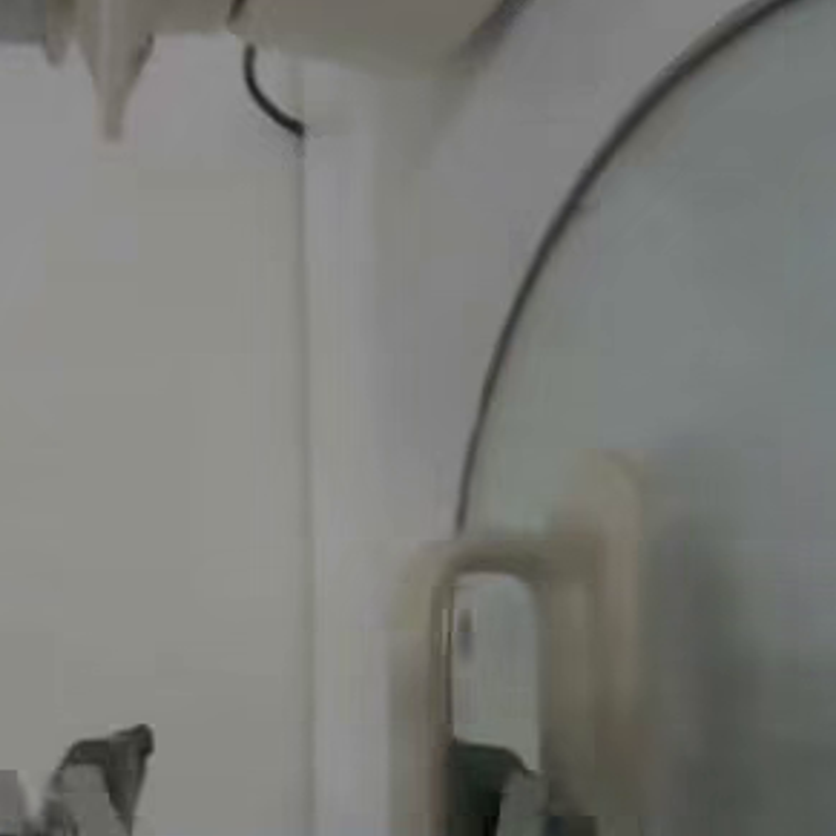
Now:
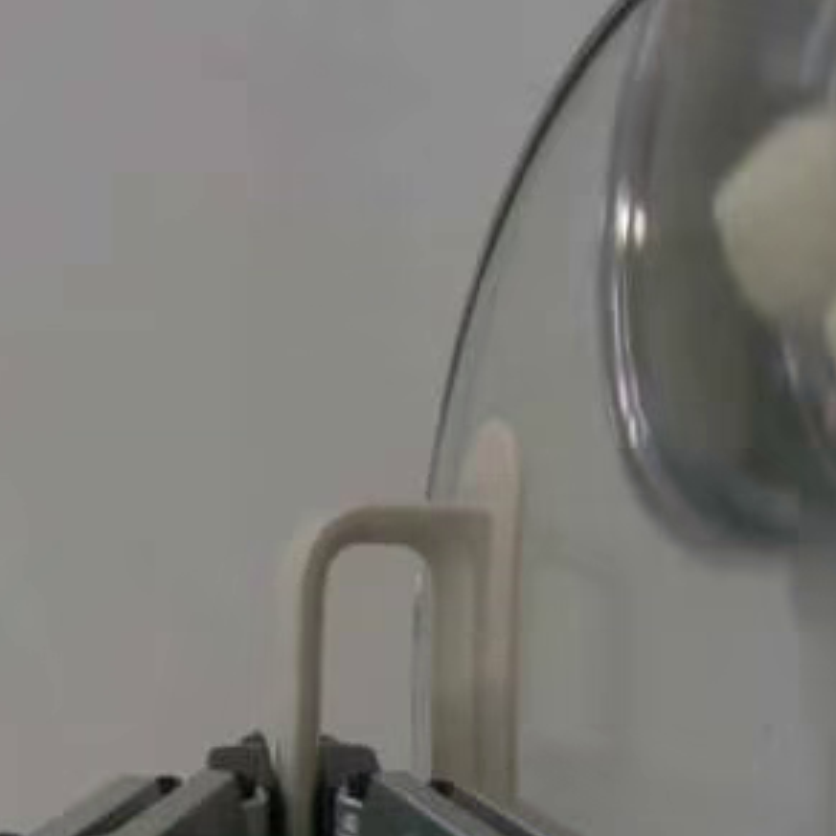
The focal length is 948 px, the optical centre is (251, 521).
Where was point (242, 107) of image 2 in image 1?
out of view
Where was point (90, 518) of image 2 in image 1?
out of view
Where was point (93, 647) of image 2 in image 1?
out of view
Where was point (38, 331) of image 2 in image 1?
out of view
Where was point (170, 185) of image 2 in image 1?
out of view
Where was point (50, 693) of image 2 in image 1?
out of view
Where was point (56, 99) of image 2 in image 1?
out of view
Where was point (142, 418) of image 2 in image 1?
out of view
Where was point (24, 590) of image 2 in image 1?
out of view
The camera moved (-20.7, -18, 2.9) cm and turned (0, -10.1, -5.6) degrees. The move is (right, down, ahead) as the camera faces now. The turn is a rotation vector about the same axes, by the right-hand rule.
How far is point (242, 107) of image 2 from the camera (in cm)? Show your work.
Same point in image 1: out of view, so can't triangulate
Depth by eye ~ 55.3 cm
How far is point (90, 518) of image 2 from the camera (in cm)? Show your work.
Same point in image 1: out of view, so can't triangulate
Depth by eye ~ 52.4 cm
